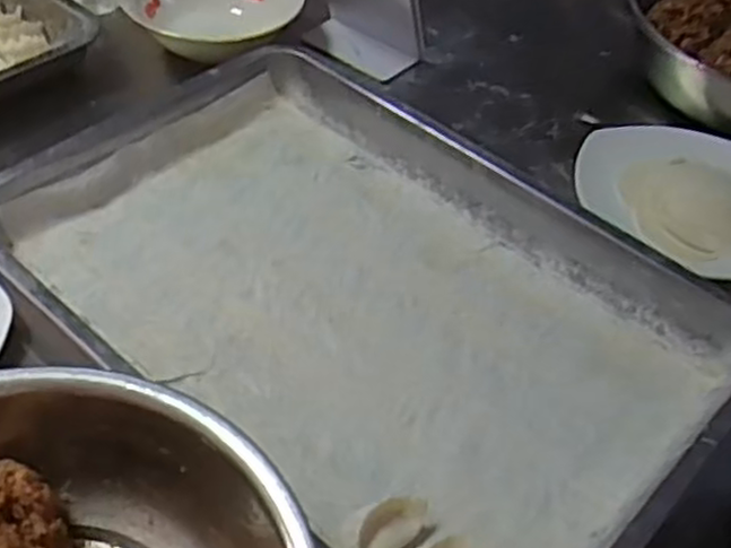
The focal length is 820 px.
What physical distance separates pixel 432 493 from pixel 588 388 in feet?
0.47

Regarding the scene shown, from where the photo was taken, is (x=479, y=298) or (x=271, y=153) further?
(x=271, y=153)

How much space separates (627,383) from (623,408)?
2.3 centimetres

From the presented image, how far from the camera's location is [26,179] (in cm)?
61.0

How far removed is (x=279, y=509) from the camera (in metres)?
0.40

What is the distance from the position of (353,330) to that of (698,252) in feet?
0.92

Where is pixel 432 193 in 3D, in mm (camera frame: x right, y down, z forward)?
(54, -65, 682)

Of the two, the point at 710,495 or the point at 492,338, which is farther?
the point at 710,495

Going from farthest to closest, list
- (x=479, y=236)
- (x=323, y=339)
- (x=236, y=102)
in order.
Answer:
(x=236, y=102), (x=479, y=236), (x=323, y=339)

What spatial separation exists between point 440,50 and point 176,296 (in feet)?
1.33

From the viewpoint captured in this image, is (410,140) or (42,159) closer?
(42,159)

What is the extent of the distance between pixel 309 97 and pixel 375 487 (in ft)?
1.25

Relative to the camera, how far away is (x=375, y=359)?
56.4cm

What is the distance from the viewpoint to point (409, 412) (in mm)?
535

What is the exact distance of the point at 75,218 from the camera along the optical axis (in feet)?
2.07

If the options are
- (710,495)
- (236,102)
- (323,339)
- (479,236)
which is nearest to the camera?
(323,339)

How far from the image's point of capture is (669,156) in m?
0.72

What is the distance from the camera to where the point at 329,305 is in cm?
59.4

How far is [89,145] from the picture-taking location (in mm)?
638

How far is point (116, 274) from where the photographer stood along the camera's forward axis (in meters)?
0.59

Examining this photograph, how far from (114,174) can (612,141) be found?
0.41m

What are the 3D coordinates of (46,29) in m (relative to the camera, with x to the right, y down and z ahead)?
(-0.298, -0.227, 0.776)

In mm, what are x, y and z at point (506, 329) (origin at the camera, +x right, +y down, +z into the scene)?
(100, 40, 589)
